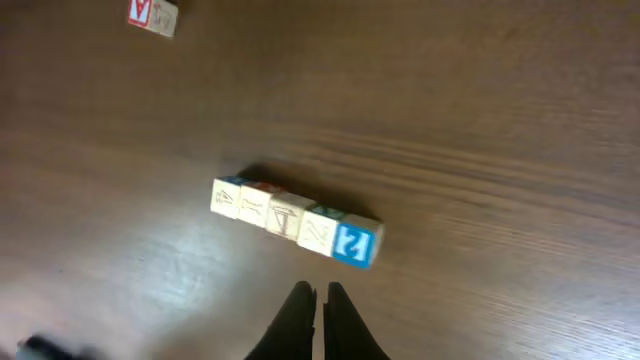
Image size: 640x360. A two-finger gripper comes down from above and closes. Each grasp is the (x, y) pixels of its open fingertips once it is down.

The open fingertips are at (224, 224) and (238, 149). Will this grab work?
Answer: No

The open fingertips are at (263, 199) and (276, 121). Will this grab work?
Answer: No

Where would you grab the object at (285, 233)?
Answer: [[288, 252], [305, 170]]

